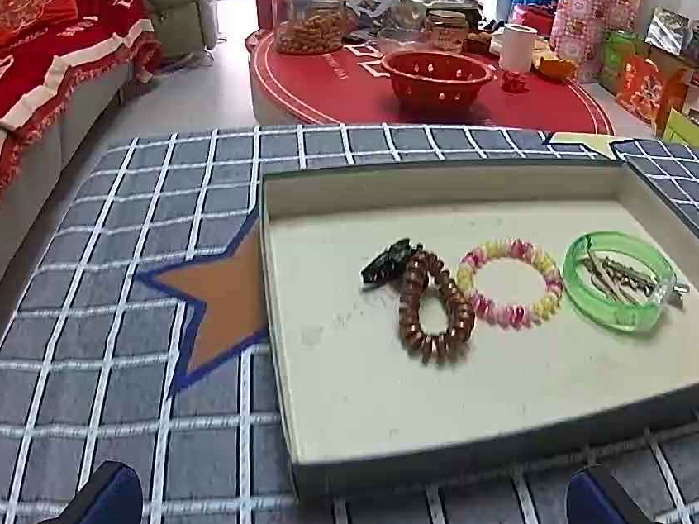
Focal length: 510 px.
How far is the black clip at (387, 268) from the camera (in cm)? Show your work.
True size ≈ 3.9 cm
Edge pixels: (364, 289), (415, 243)
Size in the image = √((415 - 364)² + (289 - 243)²) = 69 px
Distance from the camera = focal length × true size / size in the image = 510 × 3.9 / 69 = 28.8 cm
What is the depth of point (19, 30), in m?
1.398
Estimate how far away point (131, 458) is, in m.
0.213
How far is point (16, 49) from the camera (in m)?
1.215
